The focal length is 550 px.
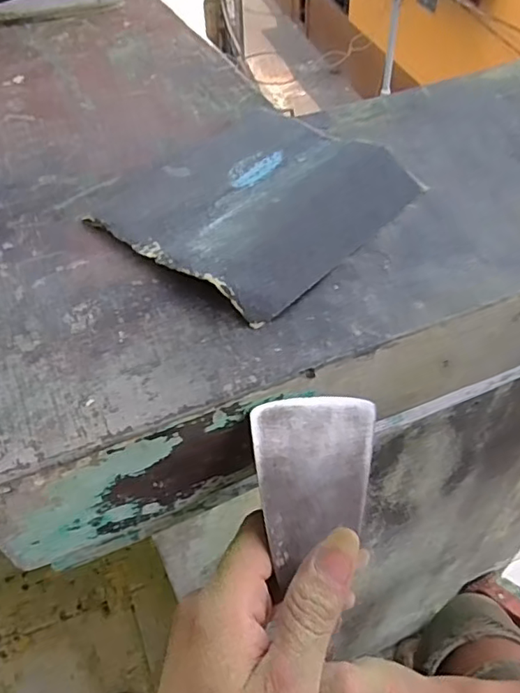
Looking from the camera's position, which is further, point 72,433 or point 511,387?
point 511,387

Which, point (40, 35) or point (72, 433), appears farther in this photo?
point (40, 35)

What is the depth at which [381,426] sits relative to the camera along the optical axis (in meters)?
0.308

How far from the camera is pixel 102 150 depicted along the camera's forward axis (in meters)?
0.349

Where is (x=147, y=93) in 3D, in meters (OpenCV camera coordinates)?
(-0.082, -0.183, 0.403)

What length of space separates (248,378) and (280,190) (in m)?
0.120

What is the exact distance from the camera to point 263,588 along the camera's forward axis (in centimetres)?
21.9

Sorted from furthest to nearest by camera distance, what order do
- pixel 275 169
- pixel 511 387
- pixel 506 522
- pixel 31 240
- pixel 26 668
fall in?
pixel 26 668 > pixel 506 522 > pixel 511 387 > pixel 275 169 > pixel 31 240

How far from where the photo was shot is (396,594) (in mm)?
756

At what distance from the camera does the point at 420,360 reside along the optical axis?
0.857 feet

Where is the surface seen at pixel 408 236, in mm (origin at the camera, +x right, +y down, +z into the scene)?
(76, -57, 283)

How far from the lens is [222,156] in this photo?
1.043 ft

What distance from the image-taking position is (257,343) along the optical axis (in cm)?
23.5

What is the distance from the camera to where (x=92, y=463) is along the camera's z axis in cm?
20.6

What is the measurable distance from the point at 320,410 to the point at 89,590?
39.30 inches

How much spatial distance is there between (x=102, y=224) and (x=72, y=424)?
0.120 meters

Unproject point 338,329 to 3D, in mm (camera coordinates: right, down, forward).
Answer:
(34, -8, 240)

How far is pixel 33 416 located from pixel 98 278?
8.0 cm

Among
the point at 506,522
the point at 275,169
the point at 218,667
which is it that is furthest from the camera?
the point at 506,522

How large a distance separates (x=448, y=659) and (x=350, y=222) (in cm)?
50.5

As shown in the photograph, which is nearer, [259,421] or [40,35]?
[259,421]

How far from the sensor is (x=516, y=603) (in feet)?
2.903

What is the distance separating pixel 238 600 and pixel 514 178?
27.5 centimetres
